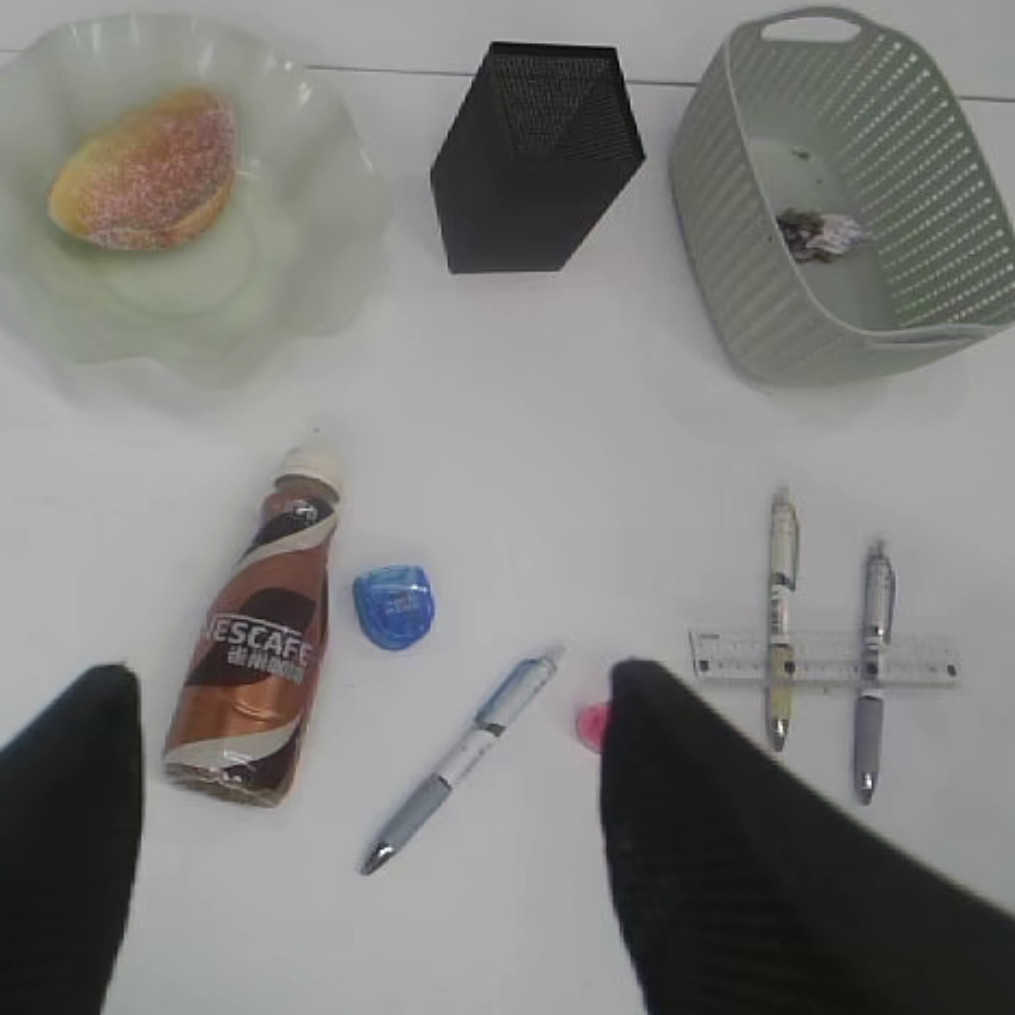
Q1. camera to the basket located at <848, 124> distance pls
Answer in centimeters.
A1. around 69.4 centimeters

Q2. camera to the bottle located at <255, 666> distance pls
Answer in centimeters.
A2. around 45.6 centimeters

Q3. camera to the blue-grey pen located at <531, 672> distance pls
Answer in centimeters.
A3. around 53.5 centimeters

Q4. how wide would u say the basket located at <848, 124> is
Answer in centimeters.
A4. around 17.2 centimeters

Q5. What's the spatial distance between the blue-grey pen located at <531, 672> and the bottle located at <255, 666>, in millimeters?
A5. around 154 millimeters

